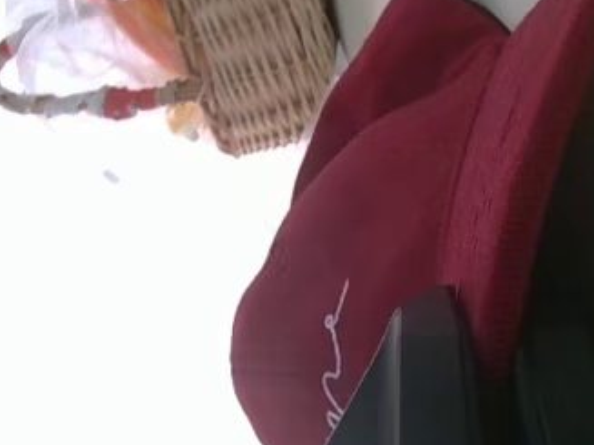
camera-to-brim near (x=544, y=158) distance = 7.2 cm.
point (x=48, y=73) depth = 54.3 cm.
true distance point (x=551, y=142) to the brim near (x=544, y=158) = 0.2 cm.
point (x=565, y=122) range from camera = 7.2 cm.
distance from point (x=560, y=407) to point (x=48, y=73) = 53.4 cm.
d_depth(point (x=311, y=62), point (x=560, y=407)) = 44.9 cm.
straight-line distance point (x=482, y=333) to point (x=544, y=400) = 1.0 cm.
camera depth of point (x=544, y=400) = 6.4 cm.
